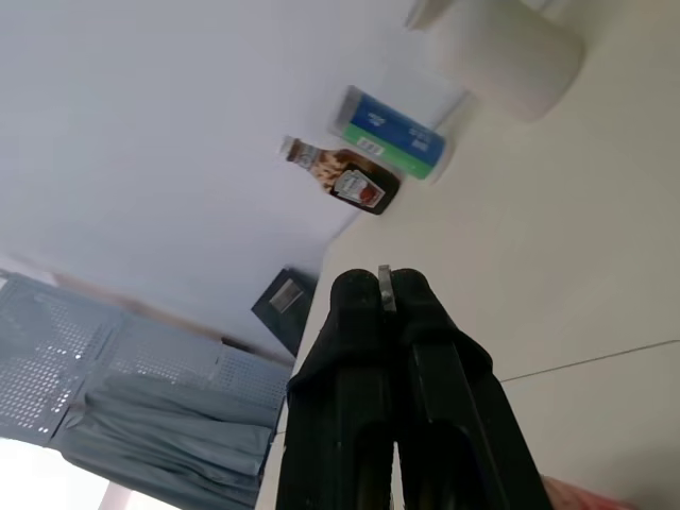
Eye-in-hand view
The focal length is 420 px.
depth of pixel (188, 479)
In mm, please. It's about 1235 millimetres away.
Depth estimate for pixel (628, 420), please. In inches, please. Depth: 7.9 inches.
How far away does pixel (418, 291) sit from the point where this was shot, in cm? That's 8.5 centimetres.
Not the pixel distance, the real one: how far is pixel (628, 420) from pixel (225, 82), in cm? Straight line: 61.4 centimetres.
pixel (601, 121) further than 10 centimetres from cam Yes.
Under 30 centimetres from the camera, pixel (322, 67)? No.
